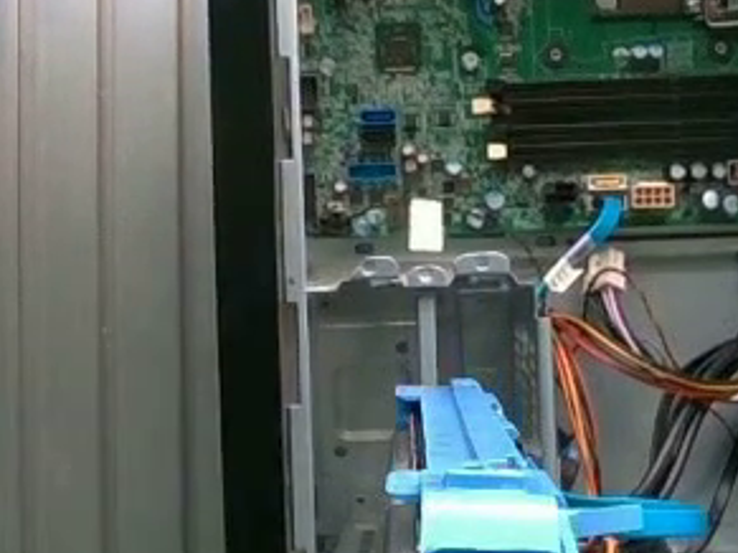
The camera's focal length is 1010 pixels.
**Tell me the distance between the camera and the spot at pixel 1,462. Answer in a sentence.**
The camera is 50 cm from the spot at pixel 1,462.

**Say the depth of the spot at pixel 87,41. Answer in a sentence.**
The camera is 49 cm from the spot at pixel 87,41.

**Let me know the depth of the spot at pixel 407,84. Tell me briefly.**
Depth: 46 cm.

